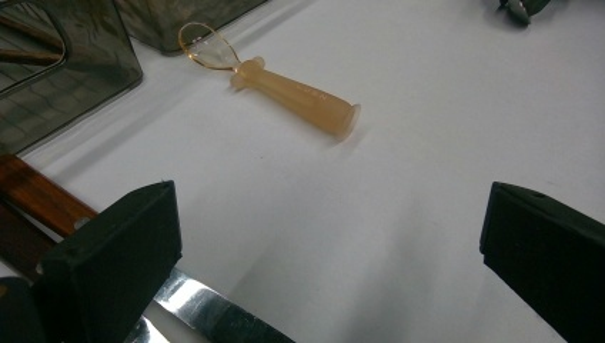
estimated depth of pixel [4, 145] (centimeters) = 14
more distant: pixel [492, 256] or pixel [227, 166] = pixel [227, 166]
camera-nearest of pixel [119, 229] and pixel [120, 39] = pixel [119, 229]
distance between pixel [492, 256] and pixel [204, 82] (centimeters) = 18
est. distance pixel [4, 145] to pixel [508, 267] (centimeters) = 20
pixel [508, 267] camera depth (centimeters) = 8
sensor-to-pixel [204, 82] distance (centimeters) = 19
